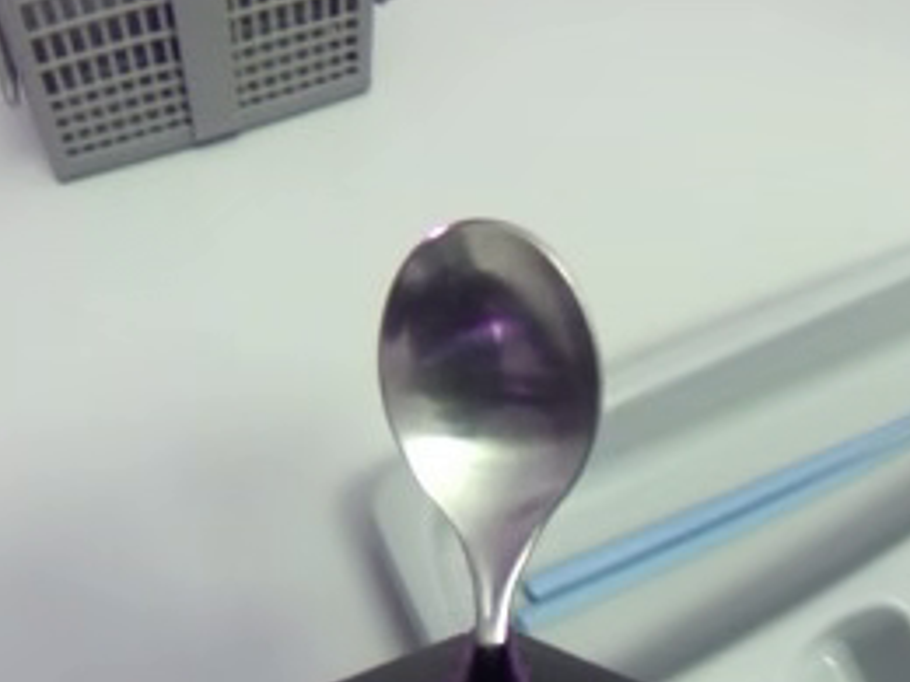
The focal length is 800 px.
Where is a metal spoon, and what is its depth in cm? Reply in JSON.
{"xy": [537, 365], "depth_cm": 10.2}
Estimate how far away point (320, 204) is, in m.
0.291
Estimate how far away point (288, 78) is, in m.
0.294
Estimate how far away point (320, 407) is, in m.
0.253
